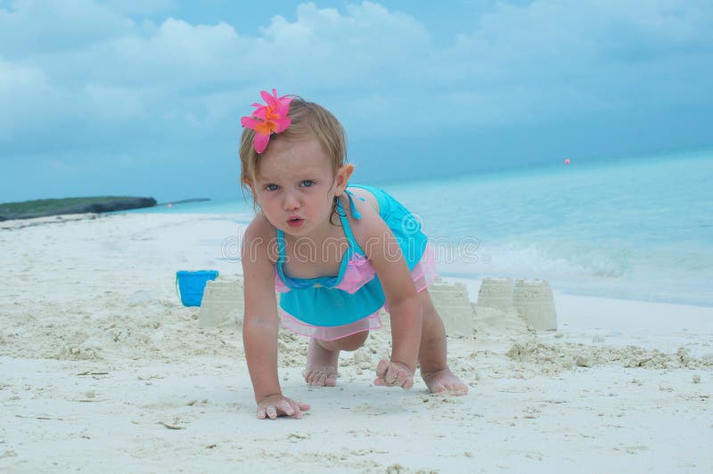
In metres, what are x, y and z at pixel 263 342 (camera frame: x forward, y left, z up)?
(2.53, 0.34, -0.38)

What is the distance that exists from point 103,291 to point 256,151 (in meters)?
3.96

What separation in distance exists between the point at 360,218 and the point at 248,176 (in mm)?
459

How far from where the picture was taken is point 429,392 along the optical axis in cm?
284

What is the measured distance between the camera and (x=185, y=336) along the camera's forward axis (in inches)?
155

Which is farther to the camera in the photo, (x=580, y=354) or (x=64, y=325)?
(x=64, y=325)

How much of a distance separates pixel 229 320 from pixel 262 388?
1790 millimetres

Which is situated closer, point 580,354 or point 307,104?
point 307,104

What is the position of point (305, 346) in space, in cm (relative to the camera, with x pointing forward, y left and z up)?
(395, 29, -62)

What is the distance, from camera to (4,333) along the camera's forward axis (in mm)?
3863

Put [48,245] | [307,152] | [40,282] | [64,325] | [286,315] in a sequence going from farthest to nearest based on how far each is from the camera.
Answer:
[48,245] → [40,282] → [64,325] → [286,315] → [307,152]

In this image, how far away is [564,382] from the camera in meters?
2.87

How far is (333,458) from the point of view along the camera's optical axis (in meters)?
1.84

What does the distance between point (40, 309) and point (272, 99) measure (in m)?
3.07

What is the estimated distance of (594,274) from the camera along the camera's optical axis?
7227 millimetres

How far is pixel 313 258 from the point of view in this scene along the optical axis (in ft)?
8.84

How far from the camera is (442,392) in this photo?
2734 mm

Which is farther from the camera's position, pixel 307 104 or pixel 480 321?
pixel 480 321

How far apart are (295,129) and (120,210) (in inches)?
2032

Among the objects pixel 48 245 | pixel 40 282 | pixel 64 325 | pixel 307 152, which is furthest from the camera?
pixel 48 245

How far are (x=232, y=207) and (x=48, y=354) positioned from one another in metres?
34.3

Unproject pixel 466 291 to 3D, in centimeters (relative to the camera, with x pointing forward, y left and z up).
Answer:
(434, -68, -34)

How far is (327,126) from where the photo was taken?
2.46m
